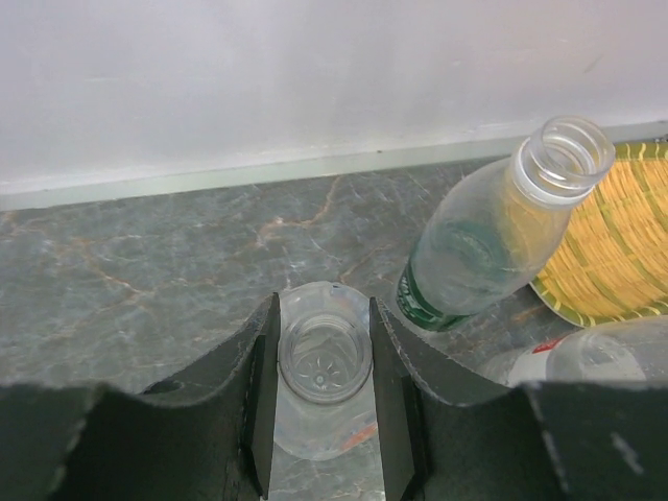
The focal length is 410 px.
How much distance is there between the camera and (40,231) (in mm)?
362

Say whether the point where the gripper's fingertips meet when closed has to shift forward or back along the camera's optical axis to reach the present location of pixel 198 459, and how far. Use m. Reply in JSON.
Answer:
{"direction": "back", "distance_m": 0.094}

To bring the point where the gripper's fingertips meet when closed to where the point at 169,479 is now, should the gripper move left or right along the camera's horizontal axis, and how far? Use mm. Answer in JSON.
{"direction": "left", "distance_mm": 19}

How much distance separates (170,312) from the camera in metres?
0.34

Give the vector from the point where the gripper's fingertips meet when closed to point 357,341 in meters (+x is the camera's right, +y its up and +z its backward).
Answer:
(0.012, -0.013, -0.005)

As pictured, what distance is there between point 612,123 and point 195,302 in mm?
492

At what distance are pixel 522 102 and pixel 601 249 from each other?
0.16m

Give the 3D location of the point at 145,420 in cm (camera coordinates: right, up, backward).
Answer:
(-2.0, -1.8, -4.3)

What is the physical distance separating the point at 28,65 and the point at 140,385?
24.4cm

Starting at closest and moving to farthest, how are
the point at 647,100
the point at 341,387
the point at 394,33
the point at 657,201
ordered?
the point at 341,387 < the point at 394,33 < the point at 657,201 < the point at 647,100

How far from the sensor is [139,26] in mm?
266

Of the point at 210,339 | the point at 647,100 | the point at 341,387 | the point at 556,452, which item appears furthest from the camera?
the point at 647,100

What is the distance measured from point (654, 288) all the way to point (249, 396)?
0.40 m

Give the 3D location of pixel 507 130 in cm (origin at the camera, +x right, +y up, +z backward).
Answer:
(19.3, 13.2, -44.4)

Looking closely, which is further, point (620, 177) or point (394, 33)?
point (620, 177)

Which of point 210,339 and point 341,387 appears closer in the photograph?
point 341,387

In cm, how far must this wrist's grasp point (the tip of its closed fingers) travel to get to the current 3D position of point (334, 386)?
2.9

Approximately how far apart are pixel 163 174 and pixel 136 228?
6.0 centimetres

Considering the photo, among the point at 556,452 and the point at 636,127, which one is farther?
the point at 636,127

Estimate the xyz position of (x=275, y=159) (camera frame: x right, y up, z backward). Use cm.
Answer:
(-5.7, 9.2, -40.6)

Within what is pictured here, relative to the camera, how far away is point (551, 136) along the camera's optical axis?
15.5 cm

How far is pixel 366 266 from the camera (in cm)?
36.9

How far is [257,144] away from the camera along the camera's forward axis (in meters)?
0.39

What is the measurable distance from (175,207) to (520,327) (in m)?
0.33

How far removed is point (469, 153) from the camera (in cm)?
43.6

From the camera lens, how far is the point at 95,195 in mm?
380

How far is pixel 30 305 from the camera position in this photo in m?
0.34
